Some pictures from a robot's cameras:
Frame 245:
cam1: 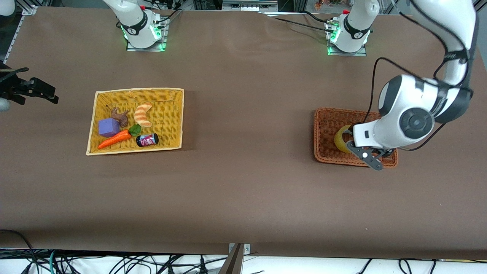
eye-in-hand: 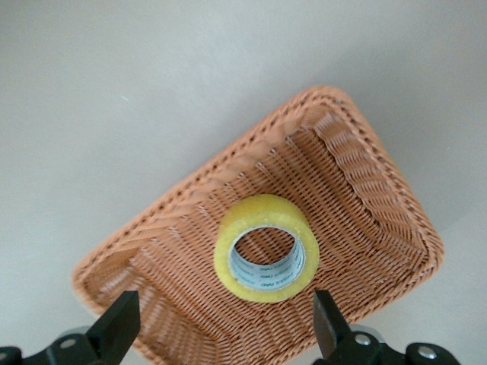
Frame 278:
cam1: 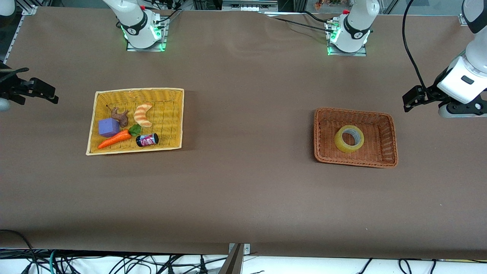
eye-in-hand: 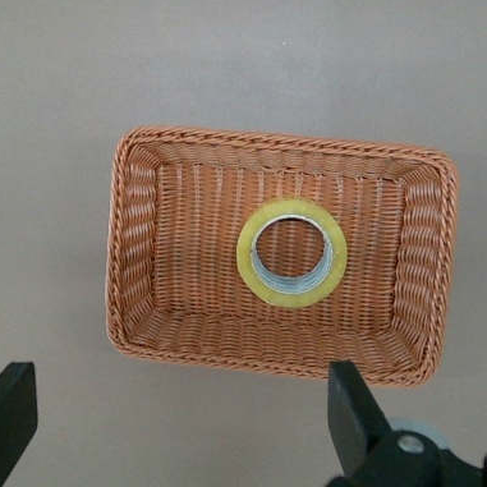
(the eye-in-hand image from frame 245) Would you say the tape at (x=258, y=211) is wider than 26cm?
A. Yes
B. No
B.
